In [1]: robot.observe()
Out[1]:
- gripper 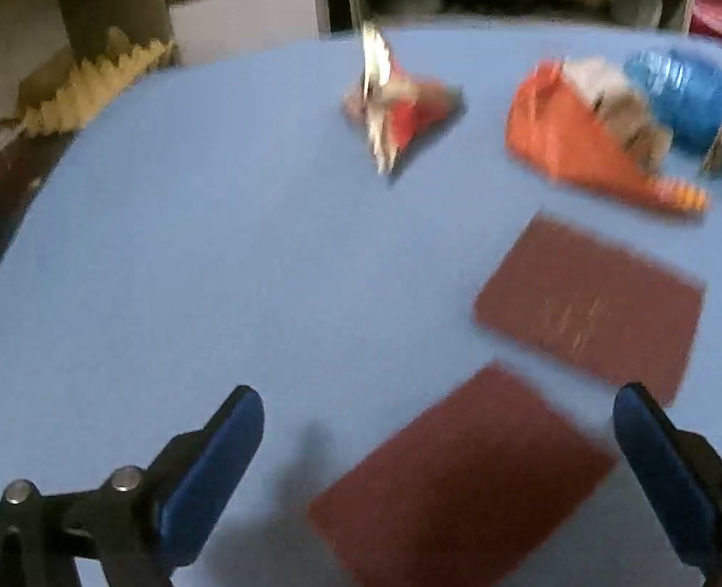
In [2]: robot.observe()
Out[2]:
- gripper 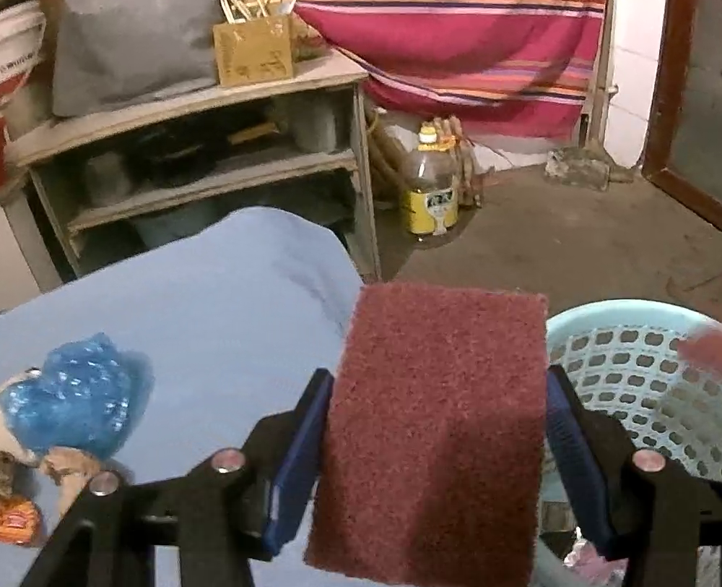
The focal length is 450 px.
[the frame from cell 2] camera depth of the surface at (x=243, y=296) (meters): 0.385
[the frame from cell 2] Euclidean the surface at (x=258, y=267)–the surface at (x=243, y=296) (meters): 0.039
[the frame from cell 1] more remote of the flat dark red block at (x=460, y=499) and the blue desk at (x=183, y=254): blue desk
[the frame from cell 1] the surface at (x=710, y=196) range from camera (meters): 0.195
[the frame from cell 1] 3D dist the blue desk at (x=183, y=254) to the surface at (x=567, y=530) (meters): 0.212
